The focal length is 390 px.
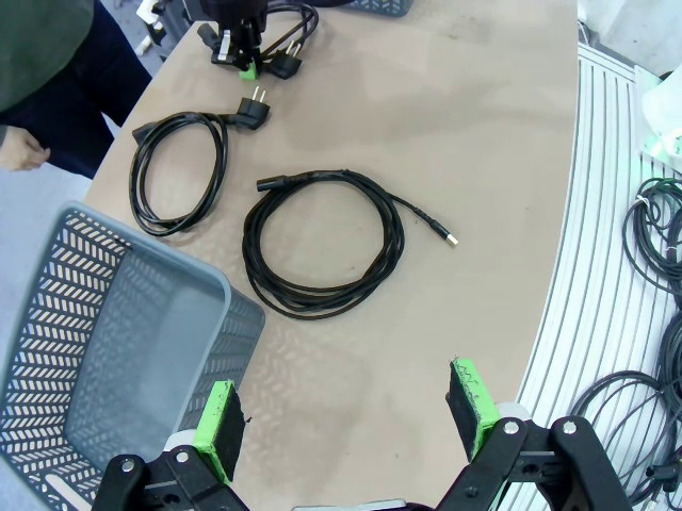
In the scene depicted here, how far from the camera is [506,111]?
0.43m

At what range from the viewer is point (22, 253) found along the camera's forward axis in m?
1.45

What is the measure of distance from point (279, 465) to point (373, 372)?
14.1 centimetres

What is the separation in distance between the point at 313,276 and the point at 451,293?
0.471 ft

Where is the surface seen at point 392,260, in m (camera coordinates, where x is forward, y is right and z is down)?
(0.385, 0.053, 0.000)

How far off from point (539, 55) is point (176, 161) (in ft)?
1.71

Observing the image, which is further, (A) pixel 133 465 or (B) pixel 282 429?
(B) pixel 282 429

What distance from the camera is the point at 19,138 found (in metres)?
0.55

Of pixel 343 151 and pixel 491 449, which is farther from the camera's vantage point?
pixel 343 151

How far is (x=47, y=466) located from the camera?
0.30 metres

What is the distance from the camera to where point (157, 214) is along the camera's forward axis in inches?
17.25

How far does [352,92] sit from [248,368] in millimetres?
348

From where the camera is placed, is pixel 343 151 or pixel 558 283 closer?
pixel 343 151

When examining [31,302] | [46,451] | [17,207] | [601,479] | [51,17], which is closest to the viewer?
[601,479]

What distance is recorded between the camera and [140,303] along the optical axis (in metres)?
0.41

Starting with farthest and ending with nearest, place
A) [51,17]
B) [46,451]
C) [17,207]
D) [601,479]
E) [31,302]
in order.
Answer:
1. [17,207]
2. [51,17]
3. [46,451]
4. [31,302]
5. [601,479]

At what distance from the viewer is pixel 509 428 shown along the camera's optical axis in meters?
0.09

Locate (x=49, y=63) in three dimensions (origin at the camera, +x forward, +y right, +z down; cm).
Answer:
(51.0, -55.1, -37.5)

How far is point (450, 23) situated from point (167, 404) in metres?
0.62

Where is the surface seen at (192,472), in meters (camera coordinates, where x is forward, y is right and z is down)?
(0.084, -0.038, 0.055)

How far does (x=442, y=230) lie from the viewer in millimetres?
390

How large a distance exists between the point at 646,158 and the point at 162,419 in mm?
874

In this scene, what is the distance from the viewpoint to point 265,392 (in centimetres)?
37.7
